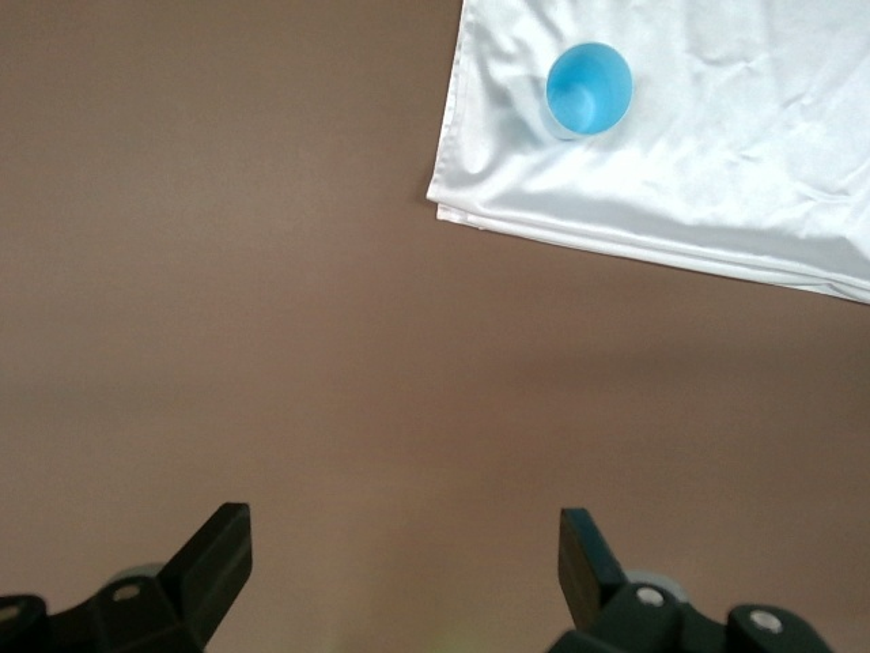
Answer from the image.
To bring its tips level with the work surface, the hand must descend 16.5 in.
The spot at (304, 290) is 0.0 in above the work surface.
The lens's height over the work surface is 22.3 in.
